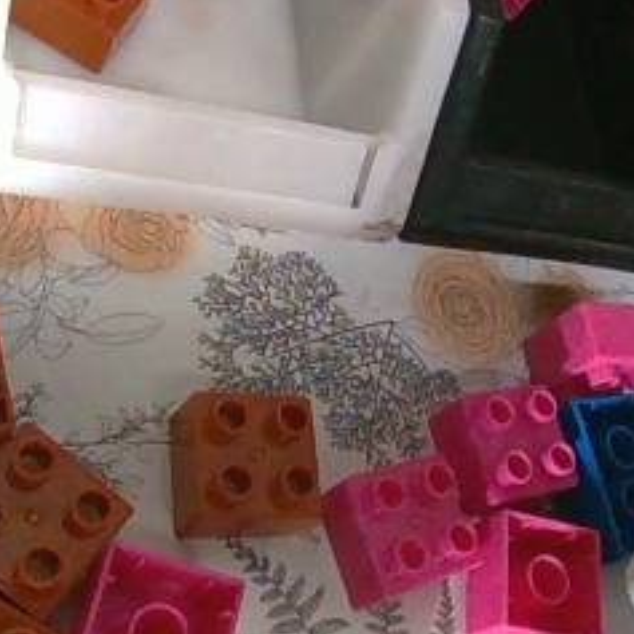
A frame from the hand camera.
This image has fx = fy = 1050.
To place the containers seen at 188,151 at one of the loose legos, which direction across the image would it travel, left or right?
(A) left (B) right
B
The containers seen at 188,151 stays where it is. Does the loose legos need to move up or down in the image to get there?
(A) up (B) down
A
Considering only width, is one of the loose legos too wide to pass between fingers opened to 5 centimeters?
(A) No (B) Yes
A
